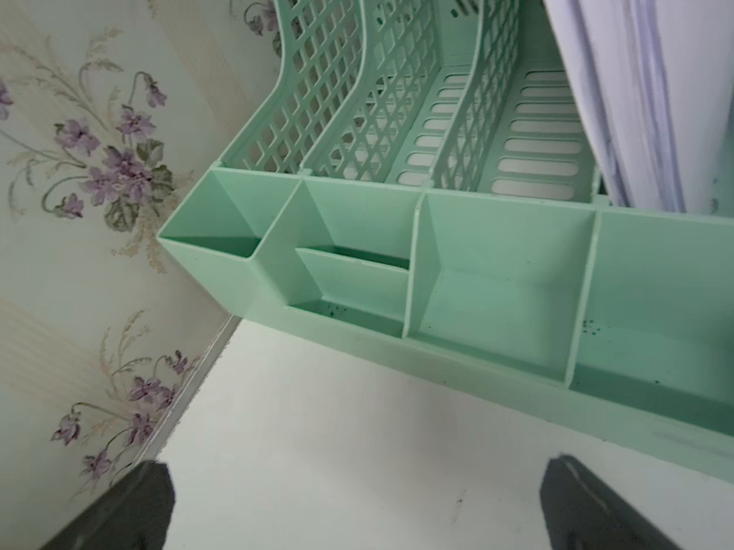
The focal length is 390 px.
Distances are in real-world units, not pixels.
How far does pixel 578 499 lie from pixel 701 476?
15.2 cm

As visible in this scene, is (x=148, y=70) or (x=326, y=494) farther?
(x=148, y=70)

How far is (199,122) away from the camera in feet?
1.06

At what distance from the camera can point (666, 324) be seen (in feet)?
0.69

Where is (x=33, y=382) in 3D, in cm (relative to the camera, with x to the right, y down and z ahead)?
(-21.7, 6.5, 25.2)

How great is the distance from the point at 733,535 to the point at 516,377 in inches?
4.01

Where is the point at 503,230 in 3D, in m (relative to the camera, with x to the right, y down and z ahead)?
(0.070, -0.022, 0.203)

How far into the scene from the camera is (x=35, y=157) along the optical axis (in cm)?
23.6

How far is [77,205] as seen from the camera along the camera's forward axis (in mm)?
260

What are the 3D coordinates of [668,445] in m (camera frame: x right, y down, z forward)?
(0.131, 0.069, 0.178)

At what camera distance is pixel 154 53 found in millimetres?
283

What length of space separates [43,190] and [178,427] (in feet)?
0.56

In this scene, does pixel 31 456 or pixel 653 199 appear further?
pixel 31 456

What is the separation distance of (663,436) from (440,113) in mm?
300

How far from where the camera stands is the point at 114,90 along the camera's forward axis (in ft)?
0.87

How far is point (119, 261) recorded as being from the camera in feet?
0.94

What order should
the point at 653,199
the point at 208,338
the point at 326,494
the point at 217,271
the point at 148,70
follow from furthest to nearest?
the point at 208,338 > the point at 148,70 > the point at 217,271 > the point at 326,494 > the point at 653,199

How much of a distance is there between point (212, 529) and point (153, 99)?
0.914 feet

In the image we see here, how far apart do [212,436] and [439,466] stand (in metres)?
0.15

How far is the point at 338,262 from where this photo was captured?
238 mm

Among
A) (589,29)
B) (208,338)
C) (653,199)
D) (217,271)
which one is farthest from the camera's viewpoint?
(208,338)

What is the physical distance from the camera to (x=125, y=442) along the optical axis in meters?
0.31

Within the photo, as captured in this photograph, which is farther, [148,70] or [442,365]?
[148,70]
